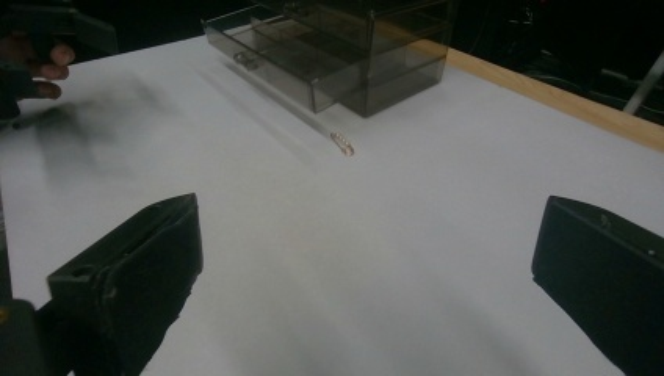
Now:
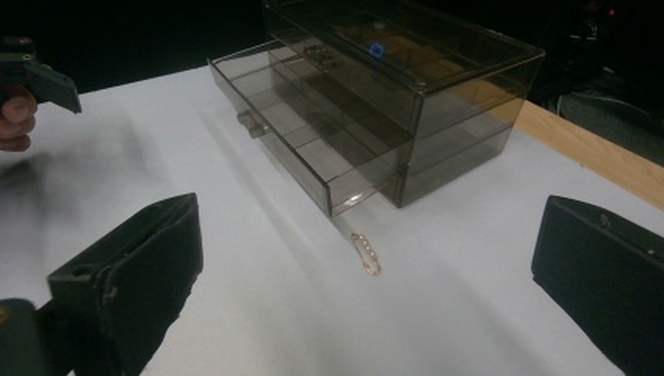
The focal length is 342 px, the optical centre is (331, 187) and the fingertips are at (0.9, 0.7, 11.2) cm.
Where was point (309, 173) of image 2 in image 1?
[295, 78]
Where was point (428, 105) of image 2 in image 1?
[377, 27]
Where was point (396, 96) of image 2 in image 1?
[355, 26]
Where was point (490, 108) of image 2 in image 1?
[425, 38]
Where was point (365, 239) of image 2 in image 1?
[341, 135]
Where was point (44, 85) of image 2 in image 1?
[89, 30]
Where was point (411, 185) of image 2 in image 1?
[372, 98]
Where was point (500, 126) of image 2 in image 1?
[435, 57]
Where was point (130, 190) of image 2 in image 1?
[151, 121]
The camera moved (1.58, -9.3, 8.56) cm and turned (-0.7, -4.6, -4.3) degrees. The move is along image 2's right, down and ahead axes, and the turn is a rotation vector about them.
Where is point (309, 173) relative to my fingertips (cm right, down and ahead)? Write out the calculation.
Match in image 1: (295, 78)
Lens distortion: small
Corrected for the turn = (295, 78) rotated by (0.7, 4.6, 4.3) degrees = (331, 72)
Disparity in y = 72 - 173 = -101 px
Pixels from centre = 72 - 187 = -115 px
Depth = (focal length * move down - pixels from centre * move ahead) / disparity = (342 * (-9.3) - (-115) * 8.56) / (-101) = (-3180.6 - (-984.4)) / (-101) = -2196.2 / (-101) = 21.7 cm
Right of the camera = (x - centre x) * depth / focal length = (309 - 331) * 21.7 / 342 = -1.4 cm
Down from the camera = (y - centre y) * depth / focal length = (173 - 187) * 21.7 / 342 = -0.9 cm
From the fingertips = (right, down, depth) - fingertips = (-1.4, -0.9, 21.7) - (0.9, 0.7, 11.2) = (-2.3, -1.6, 10.5) cm
If I closed now, would that point be between the fingertips? no
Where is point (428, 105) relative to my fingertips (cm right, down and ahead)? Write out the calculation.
Match in image 1: (377, 27)
Lens distortion: small
Corrected for the turn = (377, 27) rotated by (0.7, 4.6, 4.3) degrees = (418, 24)
Disparity in y = 24 - 105 = -81 px
Pixels from centre = 24 - 187 = -163 px
Depth = (focal length * move down - pixels from centre * move ahead) / disparity = (342 * (-9.3) - (-163) * 8.56) / (-81) = (-3180.6 - (-1395.28)) / (-81) = -1785.32 / (-81) = 22.0 cm
Right of the camera = (x - centre x) * depth / focal length = (428 - 331) * 22.0 / 342 = 6.2 cm
Down from the camera = (y - centre y) * depth / focal length = (105 - 187) * 22.0 / 342 = -5.3 cm
From the fingertips = (right, down, depth) - fingertips = (6.2, -5.3, 22.0) - (0.9, 0.7, 11.2) = (5.3, -6.0, 10.8) cm
If I closed now, would that point be between the fingertips? no
